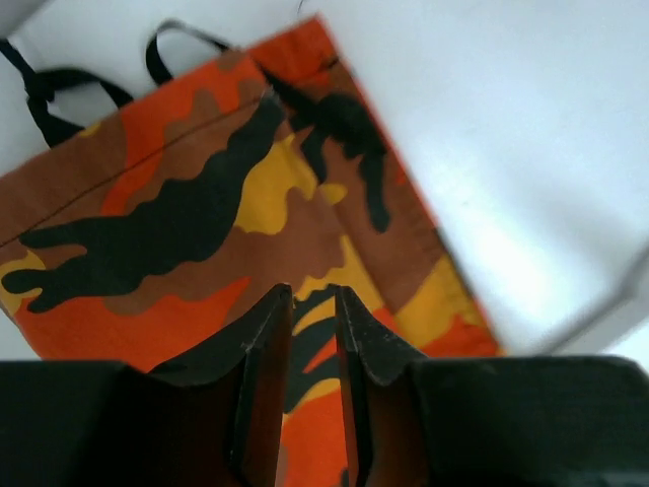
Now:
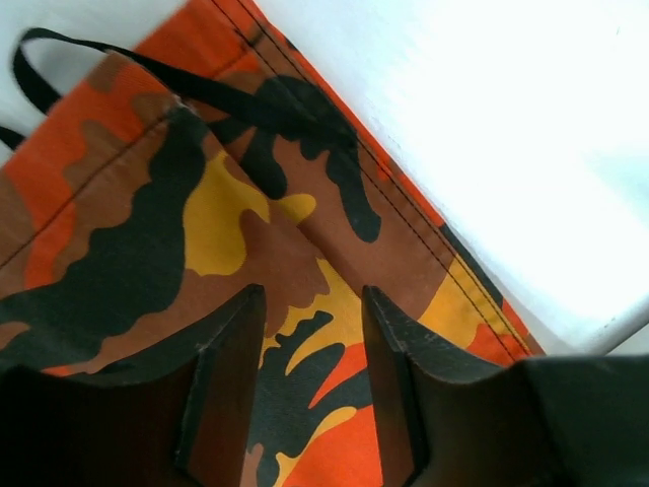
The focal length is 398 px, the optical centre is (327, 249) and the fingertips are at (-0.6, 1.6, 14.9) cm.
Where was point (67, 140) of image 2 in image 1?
[180, 101]
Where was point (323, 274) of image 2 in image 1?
[341, 250]
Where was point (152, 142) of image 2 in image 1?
[241, 117]
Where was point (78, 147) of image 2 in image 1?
[187, 108]
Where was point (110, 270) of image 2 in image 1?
[170, 215]
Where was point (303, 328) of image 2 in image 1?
[314, 297]
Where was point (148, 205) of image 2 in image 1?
[217, 168]
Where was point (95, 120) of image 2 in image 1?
[210, 89]
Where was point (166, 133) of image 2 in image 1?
[253, 113]
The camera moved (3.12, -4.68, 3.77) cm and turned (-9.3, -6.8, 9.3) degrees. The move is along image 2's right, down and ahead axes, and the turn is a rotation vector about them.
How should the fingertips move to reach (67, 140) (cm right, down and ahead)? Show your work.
Same point in image 1: (180, 101)
Lens distortion: small
With the camera's turn undone = (180, 101) rotated by (9.3, 6.8, -9.3) degrees = (196, 54)
Shift in x = 196 − 67 = 129 px
Pixels from centre = 196 − 327 = -131 px
Depth = (focal length × move right − pixels from centre × move ahead) / shift = (398 × 3.12 − (-131) × 3.77) / 129 = (1241.76 − (-493.87)) / 129 = 1735.63 / 129 = 13.5 cm
Right of the camera ≈ -9.0 cm
Down from the camera ≈ -3.7 cm
Offset = (right, down, depth) − fingertips = (-9.0, -3.7, 13.5) − (-0.6, 1.6, 14.9) = (-8.4, -5.3, -1.4) cm
Is that point where the fingertips would close? no
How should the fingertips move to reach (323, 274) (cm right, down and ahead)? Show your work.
Same point in image 1: (341, 250)
Lens distortion: small
With the camera's turn undone = (341, 250) rotated by (9.3, 6.8, -9.3) degrees = (384, 178)
Shift in y = 178 − 274 = -96 px
Pixels from centre = 178 − 249 = -71 px
Depth = (focal length × move down − pixels from centre × move ahead) / shift = (398 × (-4.68) − (-71) × 3.77) / (-96) = (-1862.64 − (-267.67)) / (-96) = -1594.97 / (-96) = 16.6 cm
Right of the camera = (x − centre x) × depth / focal length = (323 − 327) × 16.6 / 398 = -0.2 cm
Down from the camera = (y − centre y) × depth / focal length = (274 − 249) × 16.6 / 398 = 1.0 cm
Offset = (right, down, depth) − fingertips = (-0.2, 1.0, 16.6) − (-0.6, 1.6, 14.9) = (0.4, -0.6, 1.7) cm
Is that point where the fingertips would close? maybe
